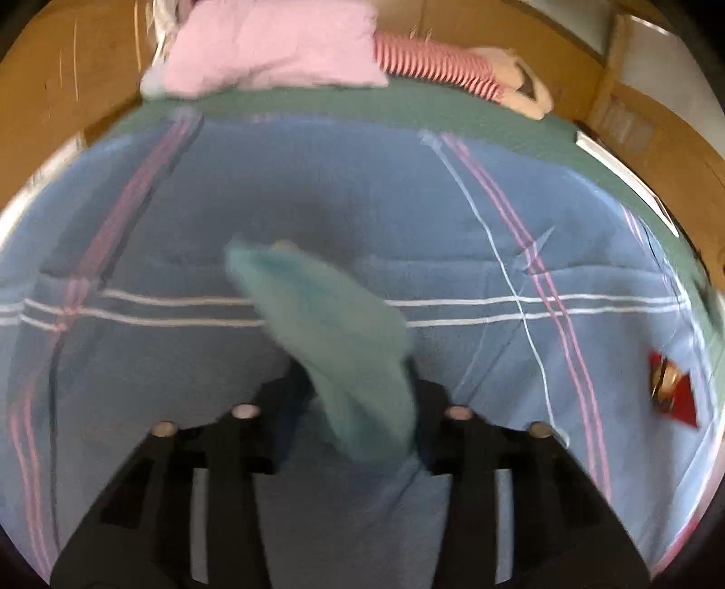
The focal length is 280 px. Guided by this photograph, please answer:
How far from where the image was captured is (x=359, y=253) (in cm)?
16.6

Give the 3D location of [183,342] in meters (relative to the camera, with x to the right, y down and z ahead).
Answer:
(-0.085, 0.026, 0.121)

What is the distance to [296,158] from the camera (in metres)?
0.231

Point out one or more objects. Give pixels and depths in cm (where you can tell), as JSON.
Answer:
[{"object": "crumpled light blue tissue", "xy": [335, 335], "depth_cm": 10.5}, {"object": "blue plaid blanket", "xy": [408, 204], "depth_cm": 20.3}, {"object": "red snack wrapper", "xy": [671, 390]}]

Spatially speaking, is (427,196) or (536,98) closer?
(427,196)

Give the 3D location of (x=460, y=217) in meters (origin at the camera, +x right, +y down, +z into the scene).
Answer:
(0.086, -0.059, 0.203)

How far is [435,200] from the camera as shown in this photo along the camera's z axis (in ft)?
0.694

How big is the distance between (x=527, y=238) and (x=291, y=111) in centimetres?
33.3

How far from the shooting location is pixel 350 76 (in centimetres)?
42.2

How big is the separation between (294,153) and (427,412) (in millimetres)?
244

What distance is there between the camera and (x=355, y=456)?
98 mm

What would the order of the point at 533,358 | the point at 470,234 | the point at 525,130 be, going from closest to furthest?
the point at 533,358 < the point at 470,234 < the point at 525,130

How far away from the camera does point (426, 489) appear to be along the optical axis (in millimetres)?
93

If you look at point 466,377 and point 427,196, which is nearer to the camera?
point 466,377

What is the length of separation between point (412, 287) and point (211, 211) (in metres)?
0.149

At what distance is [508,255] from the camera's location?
0.600 feet

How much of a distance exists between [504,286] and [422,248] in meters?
0.061

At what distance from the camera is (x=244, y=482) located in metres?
0.050
